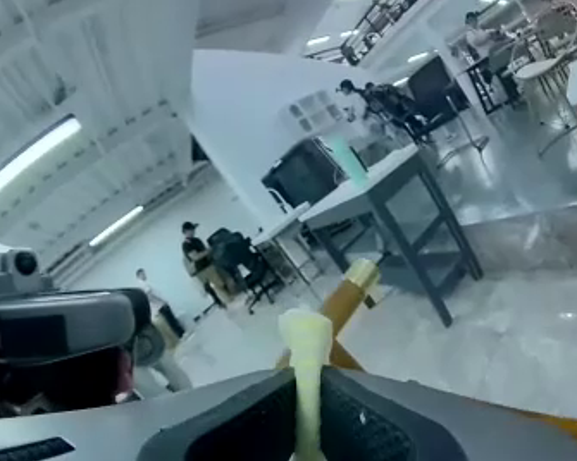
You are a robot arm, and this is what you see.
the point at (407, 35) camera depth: 4836 millimetres
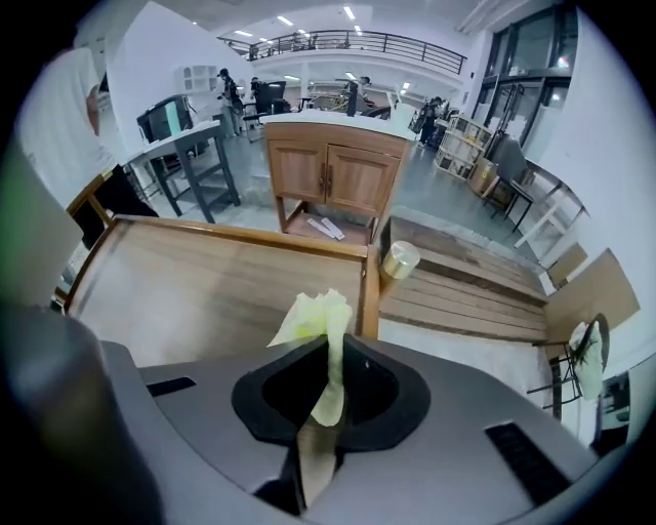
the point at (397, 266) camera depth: 111 millimetres
